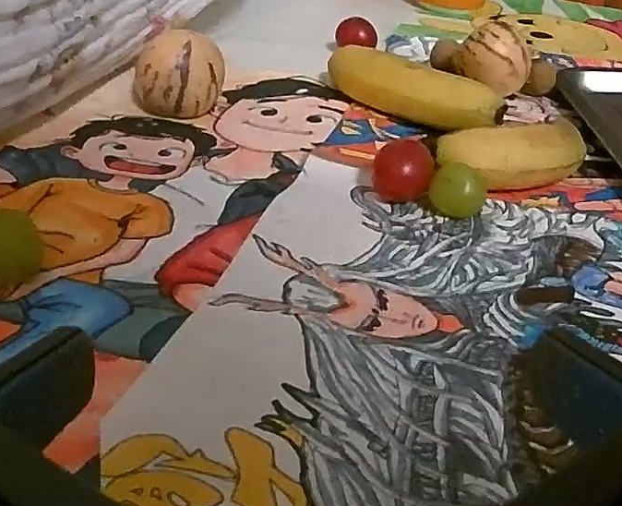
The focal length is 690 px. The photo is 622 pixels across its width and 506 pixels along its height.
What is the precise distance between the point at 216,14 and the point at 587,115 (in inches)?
11.78

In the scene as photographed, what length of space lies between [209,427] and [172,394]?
18mm

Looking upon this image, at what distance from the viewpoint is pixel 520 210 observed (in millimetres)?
317

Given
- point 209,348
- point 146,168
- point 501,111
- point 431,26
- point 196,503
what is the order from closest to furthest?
point 196,503 < point 209,348 < point 146,168 < point 501,111 < point 431,26

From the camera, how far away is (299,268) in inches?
10.25

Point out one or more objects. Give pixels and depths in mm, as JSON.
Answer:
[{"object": "red tomato", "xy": [402, 168], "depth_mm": 302}, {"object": "green grape", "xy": [455, 188], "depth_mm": 297}]

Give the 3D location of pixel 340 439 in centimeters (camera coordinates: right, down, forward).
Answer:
(0.8, 5.1, 18.2)

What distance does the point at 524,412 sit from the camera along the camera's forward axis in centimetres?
19.5

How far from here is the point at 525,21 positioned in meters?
0.663

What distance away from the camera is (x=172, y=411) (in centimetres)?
18.7

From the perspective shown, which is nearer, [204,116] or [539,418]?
[539,418]

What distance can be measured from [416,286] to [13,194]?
175mm

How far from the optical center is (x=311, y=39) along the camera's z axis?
1.765 ft

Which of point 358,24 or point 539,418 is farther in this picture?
point 358,24

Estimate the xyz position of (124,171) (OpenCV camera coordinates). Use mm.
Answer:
(-89, -38, 317)

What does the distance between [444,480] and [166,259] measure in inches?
5.48

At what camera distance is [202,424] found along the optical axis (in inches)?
7.19

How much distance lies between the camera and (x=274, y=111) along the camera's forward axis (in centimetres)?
40.0
